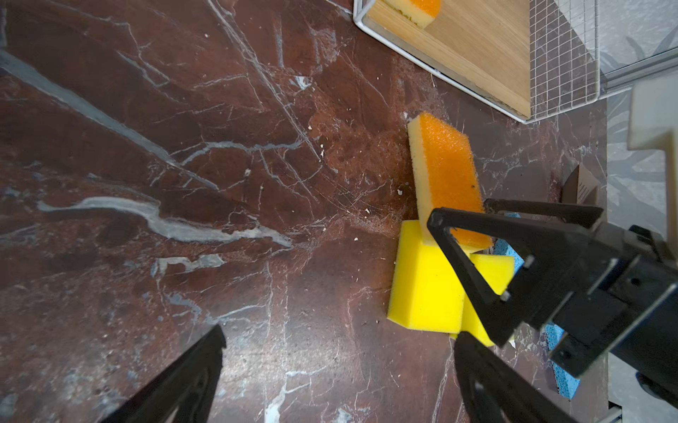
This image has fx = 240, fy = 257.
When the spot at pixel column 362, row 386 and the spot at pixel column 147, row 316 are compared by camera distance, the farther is the spot at pixel column 362, row 386.
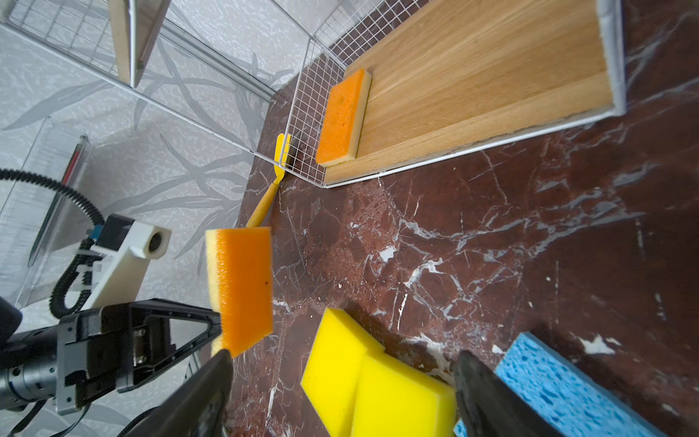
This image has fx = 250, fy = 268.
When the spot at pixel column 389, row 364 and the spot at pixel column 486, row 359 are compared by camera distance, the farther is the spot at pixel column 389, row 364.
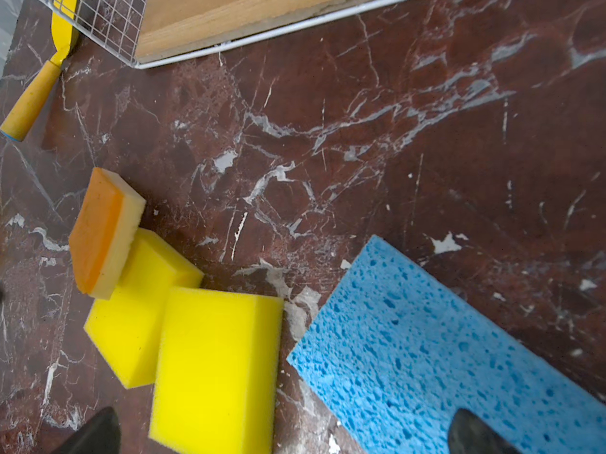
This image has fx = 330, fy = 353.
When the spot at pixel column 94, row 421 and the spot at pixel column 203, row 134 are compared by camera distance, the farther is the spot at pixel column 203, row 134.
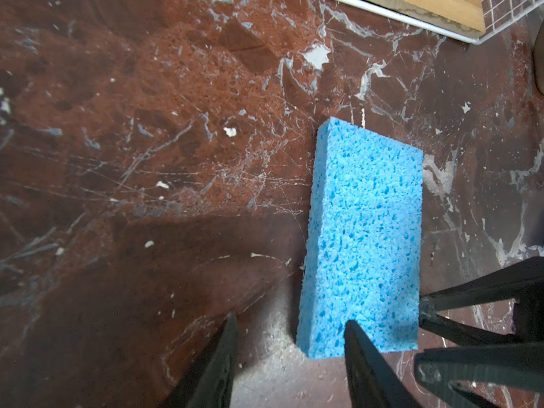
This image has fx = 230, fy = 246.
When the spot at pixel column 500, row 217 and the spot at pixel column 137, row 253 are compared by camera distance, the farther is the spot at pixel column 500, row 217.
